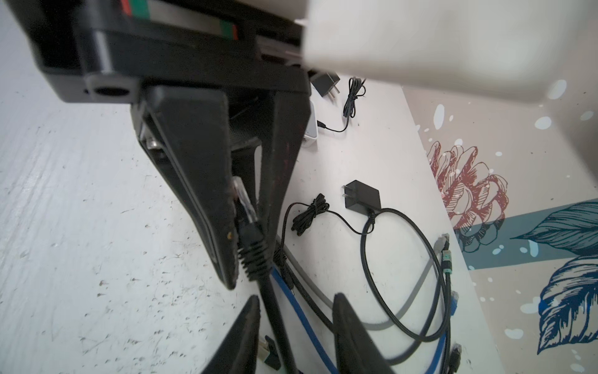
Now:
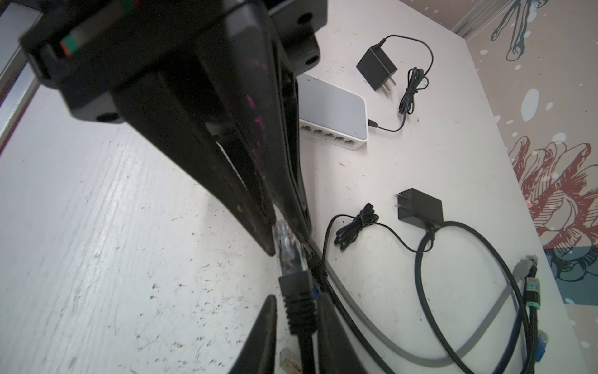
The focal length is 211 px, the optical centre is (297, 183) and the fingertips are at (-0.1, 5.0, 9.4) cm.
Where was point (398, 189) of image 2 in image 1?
[345, 182]
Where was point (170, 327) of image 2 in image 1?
[122, 324]
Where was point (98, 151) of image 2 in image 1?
[23, 138]
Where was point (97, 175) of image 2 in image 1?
[22, 164]
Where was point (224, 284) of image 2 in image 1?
[183, 275]
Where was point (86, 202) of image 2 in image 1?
[8, 194]
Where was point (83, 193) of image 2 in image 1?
[2, 184]
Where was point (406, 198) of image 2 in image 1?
[351, 188]
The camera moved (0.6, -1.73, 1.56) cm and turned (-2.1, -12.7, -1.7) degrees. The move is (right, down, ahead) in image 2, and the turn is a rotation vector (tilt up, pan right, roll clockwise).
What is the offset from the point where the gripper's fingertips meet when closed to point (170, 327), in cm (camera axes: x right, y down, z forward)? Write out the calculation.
In image 1: (122, 324)
Lens distortion: small
With the camera's turn undone = (122, 324) rotated by (2.1, 12.7, 1.7) degrees = (189, 291)
Disparity in y = 291 - 327 = -36 px
Pixels from centre = 291 - 183 = 108 px
Depth = (focal length * move down - pixels from centre * move ahead) / disparity = (211 * (-1.73) - 108 * 1.56) / (-36) = (-365.03 - 168.48) / (-36) = -533.51 / (-36) = 14.8 cm
Right of the camera ≈ -9.0 cm
Down from the camera ≈ 9.5 cm
Offset = (right, down, depth) - fingertips = (-9.0, 9.5, 14.8) - (-0.1, 5.0, 9.4) = (-8.9, 4.5, 5.4) cm
Is that point where the fingertips would close? no
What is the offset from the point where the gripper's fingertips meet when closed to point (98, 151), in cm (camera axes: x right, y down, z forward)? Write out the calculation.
In image 1: (23, 138)
Lens distortion: small
With the camera's turn undone = (23, 138) rotated by (2.1, 12.7, 1.7) degrees = (122, 134)
Disparity in x = 122 - 98 = 24 px
Pixels from centre = 122 - 297 = -175 px
Depth = (focal length * move right - pixels from centre * move ahead) / disparity = (211 * 0.6 - (-175) * 1.56) / 24 = (126.6 - (-273)) / 24 = 399.6 / 24 = 16.7 cm
Right of the camera ≈ -15.9 cm
Down from the camera ≈ -2.4 cm
Offset = (right, down, depth) - fingertips = (-15.9, -2.4, 16.7) - (-0.1, 5.0, 9.4) = (-15.8, -7.4, 7.3) cm
Is that point where the fingertips would close? no
